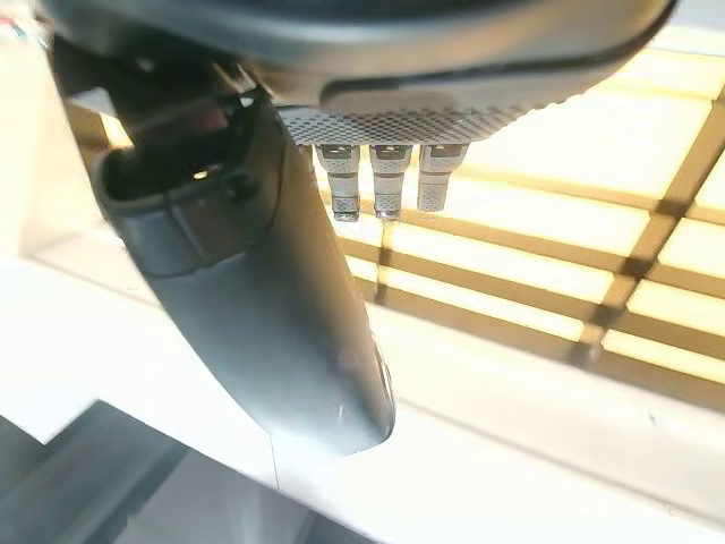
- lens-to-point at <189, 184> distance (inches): 2.1
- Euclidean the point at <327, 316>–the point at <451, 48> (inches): 2.0
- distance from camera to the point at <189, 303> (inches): 2.4
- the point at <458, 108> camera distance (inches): 2.5
